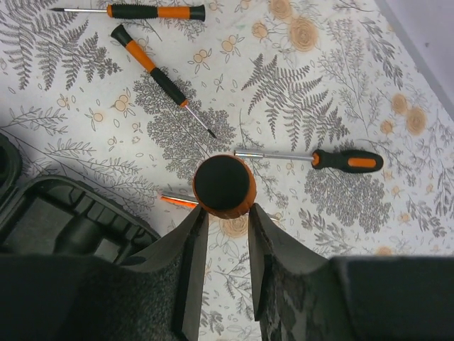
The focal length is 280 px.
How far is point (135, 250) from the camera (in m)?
0.274
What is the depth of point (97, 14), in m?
0.264
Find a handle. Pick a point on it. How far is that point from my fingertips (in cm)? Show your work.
Where the fingertips would meet: pixel (228, 208), depth ≈ 14.9 cm
Handle: pixel (349, 161), depth ≈ 33.8 cm
Ahead = object depth − fingertip depth = 33.8 − 14.9 = 18.9 cm
Right of the fingertips ≈ 14.7 cm
Down from the fingertips ≈ -3.3 cm
Straight-line distance = √(ahead² + right² + down²) = √(18.9² + 14.7² + (-3.3)²) = 24.2 cm
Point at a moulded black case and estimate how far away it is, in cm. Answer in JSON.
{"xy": [55, 214], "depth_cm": 25.5}
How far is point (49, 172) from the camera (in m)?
0.263
